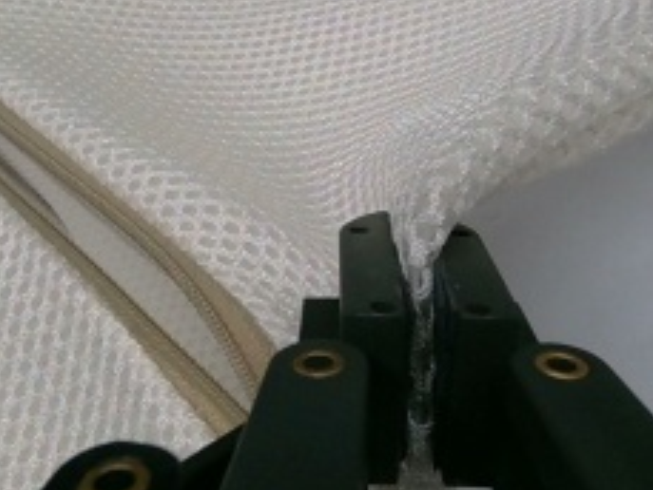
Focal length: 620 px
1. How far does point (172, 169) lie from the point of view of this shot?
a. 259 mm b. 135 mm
b
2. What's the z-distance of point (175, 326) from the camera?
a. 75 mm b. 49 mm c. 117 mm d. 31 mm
c
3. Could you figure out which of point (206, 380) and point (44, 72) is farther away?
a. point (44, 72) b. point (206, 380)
a
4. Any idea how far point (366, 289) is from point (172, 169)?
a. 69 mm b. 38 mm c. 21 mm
a
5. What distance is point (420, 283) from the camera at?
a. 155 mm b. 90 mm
b
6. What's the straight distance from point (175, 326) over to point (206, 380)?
15 mm.
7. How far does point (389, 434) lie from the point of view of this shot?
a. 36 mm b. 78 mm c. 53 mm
b
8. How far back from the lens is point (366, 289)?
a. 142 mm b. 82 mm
b
